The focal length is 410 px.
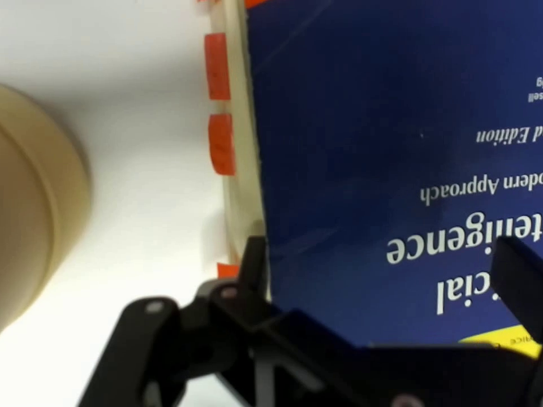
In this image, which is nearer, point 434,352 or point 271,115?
point 434,352

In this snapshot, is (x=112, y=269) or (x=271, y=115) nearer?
(x=271, y=115)

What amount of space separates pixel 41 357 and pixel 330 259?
14.9 cm

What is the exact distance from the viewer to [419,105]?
6.71 inches

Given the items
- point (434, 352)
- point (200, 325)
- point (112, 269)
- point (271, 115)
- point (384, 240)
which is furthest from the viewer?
point (112, 269)

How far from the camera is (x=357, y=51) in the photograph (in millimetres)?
160

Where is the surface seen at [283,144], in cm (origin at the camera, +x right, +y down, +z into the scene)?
(0.5, -2.3, 16.1)

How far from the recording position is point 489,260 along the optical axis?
0.195 m

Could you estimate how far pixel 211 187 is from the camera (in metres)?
0.202

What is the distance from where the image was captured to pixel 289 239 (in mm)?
170

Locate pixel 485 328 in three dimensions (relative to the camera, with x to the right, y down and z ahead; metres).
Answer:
(0.108, 0.063, 0.203)

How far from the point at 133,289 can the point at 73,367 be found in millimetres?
50

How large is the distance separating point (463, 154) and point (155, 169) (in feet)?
0.459

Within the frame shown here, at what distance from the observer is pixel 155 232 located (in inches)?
8.00

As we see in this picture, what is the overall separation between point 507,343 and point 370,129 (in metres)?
0.138

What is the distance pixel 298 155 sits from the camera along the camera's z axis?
16.4 cm

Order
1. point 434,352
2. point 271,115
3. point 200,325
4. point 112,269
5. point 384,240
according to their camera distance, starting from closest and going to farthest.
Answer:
1. point 434,352
2. point 200,325
3. point 271,115
4. point 384,240
5. point 112,269

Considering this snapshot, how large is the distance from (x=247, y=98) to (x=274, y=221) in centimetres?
4.9

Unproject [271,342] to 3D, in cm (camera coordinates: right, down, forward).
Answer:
(0.0, 3.0, 8.9)

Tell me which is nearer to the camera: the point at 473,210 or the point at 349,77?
the point at 349,77

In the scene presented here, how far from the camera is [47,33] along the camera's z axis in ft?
0.574

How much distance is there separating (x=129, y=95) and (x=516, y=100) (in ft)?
0.562

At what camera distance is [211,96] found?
0.525ft
